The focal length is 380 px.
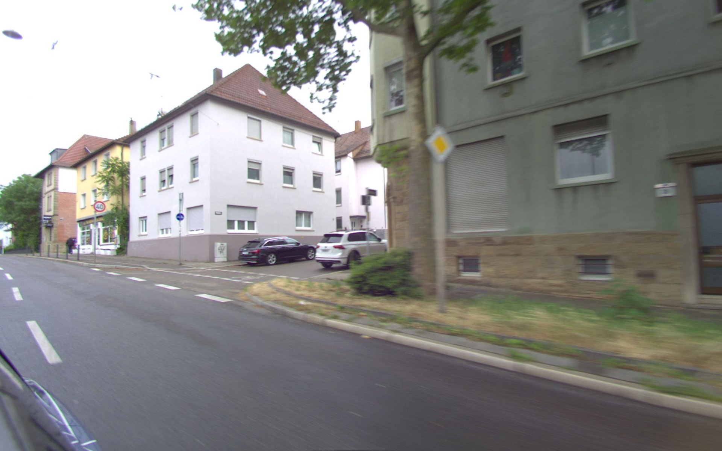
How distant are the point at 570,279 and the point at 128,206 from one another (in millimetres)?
33970

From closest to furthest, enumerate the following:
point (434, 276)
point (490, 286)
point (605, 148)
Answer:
point (434, 276), point (605, 148), point (490, 286)

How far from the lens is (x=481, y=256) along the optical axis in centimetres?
1102

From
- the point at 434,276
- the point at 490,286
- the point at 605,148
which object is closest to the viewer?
the point at 434,276

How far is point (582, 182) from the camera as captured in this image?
9.42 meters

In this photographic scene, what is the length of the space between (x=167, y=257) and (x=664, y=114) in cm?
2594

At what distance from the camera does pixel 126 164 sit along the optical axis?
3248 centimetres

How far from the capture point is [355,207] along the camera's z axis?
119 ft

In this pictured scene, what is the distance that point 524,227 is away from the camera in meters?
10.3

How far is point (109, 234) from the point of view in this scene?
109ft

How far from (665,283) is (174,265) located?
2099cm

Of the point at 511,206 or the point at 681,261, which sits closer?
the point at 681,261

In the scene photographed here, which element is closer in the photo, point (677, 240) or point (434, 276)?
point (434, 276)

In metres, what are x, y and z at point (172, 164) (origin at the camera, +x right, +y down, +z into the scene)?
(-12.19, -3.91, 25.05)

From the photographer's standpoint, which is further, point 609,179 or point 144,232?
point 144,232

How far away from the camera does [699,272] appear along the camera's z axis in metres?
7.98

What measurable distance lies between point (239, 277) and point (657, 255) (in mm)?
13121

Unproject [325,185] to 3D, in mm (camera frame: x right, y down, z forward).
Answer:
(-2351, -2903, 28906)

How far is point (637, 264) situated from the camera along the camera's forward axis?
8639mm

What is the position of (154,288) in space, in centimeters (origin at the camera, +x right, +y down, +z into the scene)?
(-566, 177, 1058)

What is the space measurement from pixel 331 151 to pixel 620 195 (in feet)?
75.0

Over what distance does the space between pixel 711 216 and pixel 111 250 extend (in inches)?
1482

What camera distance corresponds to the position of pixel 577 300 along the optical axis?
29.8 feet
